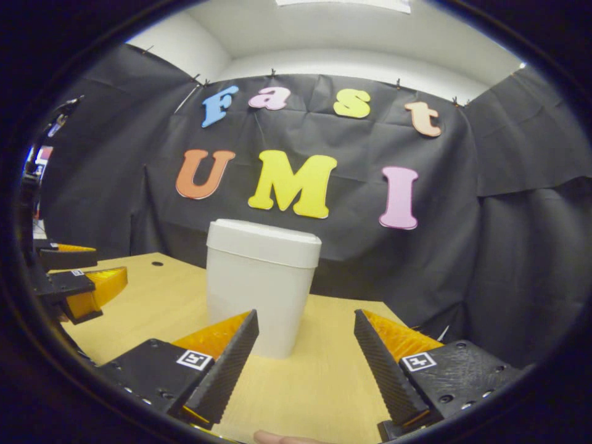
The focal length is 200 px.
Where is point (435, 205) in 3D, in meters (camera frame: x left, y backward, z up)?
(-0.607, -0.705, 0.088)

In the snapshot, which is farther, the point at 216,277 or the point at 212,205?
the point at 212,205

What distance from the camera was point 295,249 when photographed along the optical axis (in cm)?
30.6

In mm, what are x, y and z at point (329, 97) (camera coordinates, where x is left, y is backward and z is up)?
(-167, -870, 778)

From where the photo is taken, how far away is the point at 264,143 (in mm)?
881

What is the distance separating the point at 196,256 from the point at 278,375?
74.3 centimetres

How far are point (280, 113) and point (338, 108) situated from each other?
30.4 centimetres

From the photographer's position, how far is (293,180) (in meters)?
0.839

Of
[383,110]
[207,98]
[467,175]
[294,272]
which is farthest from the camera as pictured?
[207,98]

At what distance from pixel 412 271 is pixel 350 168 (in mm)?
584

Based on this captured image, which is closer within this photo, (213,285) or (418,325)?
(213,285)

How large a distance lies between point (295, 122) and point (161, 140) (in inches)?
33.37

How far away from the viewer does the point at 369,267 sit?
2.497 ft

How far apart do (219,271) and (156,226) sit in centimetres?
85.8

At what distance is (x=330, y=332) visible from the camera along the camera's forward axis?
476 millimetres

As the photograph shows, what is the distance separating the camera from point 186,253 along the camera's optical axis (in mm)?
860

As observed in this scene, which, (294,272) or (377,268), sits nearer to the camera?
(294,272)

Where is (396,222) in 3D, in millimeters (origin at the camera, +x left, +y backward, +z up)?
(-408, -731, 1)

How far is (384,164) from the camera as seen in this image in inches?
30.90

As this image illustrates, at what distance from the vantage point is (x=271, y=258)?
308mm

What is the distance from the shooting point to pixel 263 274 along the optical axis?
1.017 ft

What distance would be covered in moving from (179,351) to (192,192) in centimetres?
96.8

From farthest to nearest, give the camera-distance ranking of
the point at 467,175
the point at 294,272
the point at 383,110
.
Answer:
the point at 383,110
the point at 467,175
the point at 294,272
